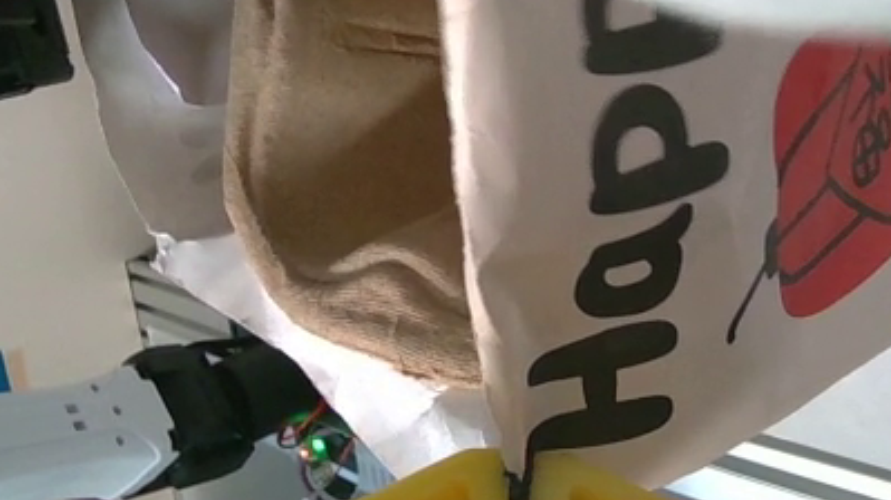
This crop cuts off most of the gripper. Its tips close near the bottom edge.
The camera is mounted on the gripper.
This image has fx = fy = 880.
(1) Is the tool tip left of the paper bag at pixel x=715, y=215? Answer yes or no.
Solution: yes
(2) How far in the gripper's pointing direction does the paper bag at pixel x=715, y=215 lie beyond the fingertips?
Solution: About 0.02 m, forward only.
